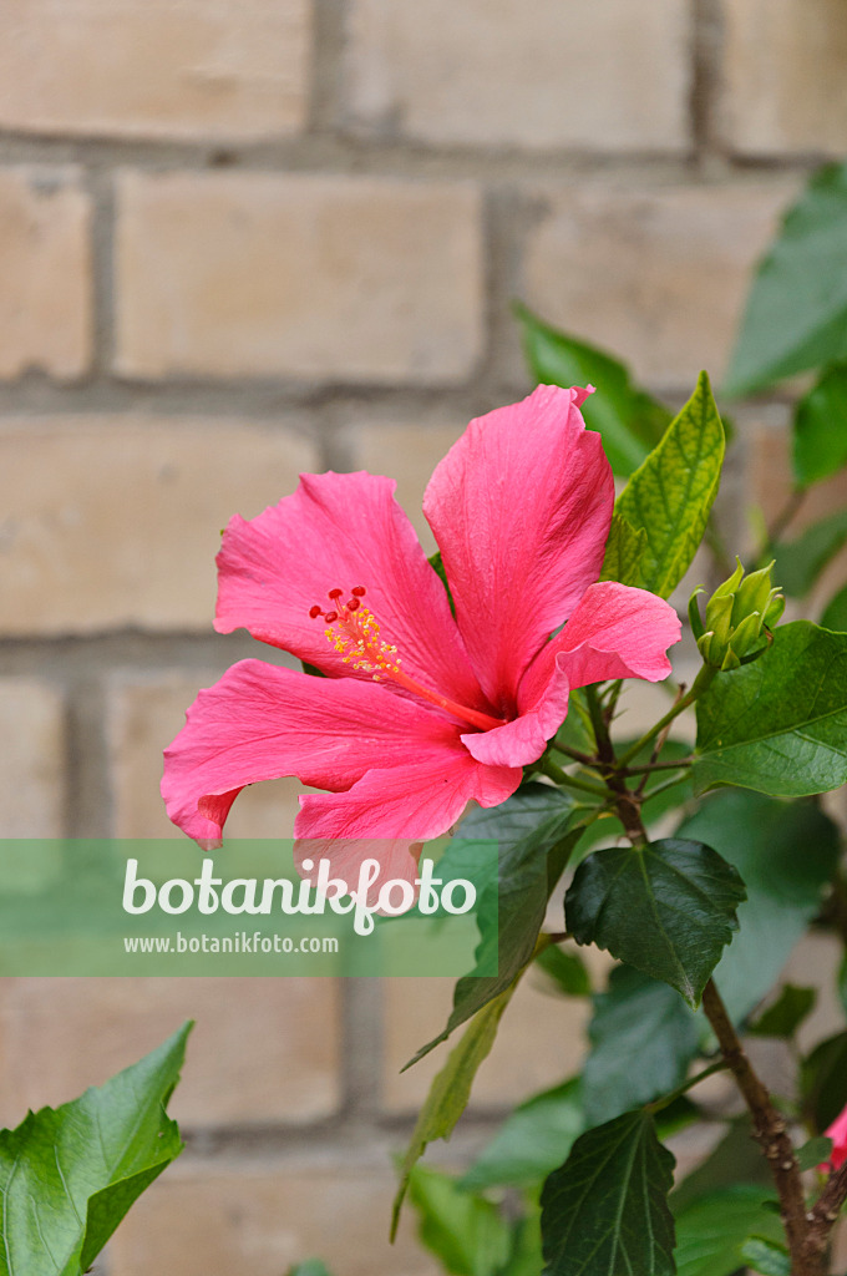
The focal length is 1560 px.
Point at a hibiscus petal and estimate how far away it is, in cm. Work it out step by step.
Pixel: (521, 528)
Edges: (497, 709), (543, 385)
Apparent span = √((543 - 497)² + (709 - 385)²) = 327 px
True span ≈ 7.6 cm
Distance from the camera = focal length × true span / apparent span = 1560 × 7.6 / 327 = 36.3 cm
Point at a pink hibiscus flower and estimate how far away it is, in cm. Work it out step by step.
Pixel: (407, 638)
Edges: (177, 821), (610, 485)
Apparent span = √((610 - 177)² + (821 - 485)²) = 548 px
True span ≈ 12.7 cm
Distance from the camera = focal length × true span / apparent span = 1560 × 12.7 / 548 = 36.2 cm
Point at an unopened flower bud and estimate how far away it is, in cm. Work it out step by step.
Pixel: (738, 619)
Edges: (705, 662), (772, 563)
Apparent span = √((772 - 705)² + (662 - 563)²) = 120 px
True span ≈ 2.8 cm
Distance from the camera = focal length × true span / apparent span = 1560 × 2.8 / 120 = 36.4 cm
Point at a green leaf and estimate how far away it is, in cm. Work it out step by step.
Pixel: (516, 891)
Edges: (416, 1062), (548, 786)
Apparent span = √((548 - 416)² + (1062 - 786)²) = 306 px
True span ≈ 7.5 cm
Distance from the camera = focal length × true span / apparent span = 1560 × 7.5 / 306 = 38.2 cm
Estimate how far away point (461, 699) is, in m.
0.384
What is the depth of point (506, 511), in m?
0.362
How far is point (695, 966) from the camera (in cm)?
34.5
